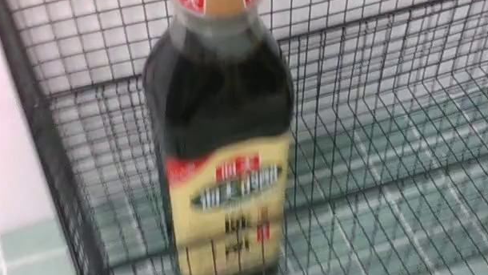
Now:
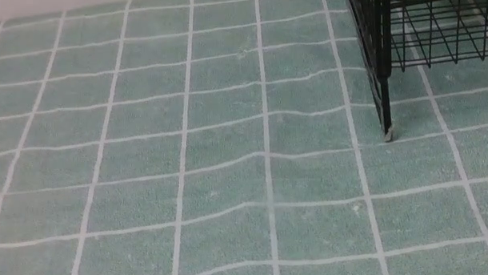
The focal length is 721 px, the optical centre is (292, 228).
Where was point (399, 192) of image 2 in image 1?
out of view
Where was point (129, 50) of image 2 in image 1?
out of view
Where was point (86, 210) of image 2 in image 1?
out of view
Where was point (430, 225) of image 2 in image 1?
out of view
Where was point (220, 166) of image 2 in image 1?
out of view
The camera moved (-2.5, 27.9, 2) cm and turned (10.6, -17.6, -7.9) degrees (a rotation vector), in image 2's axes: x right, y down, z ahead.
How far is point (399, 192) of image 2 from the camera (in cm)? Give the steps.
Same point in image 1: out of view, so can't triangulate
Depth by eye ≈ 34.4 cm
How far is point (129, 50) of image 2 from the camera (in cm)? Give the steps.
Same point in image 1: out of view, so can't triangulate
Depth by eye ≈ 49.4 cm
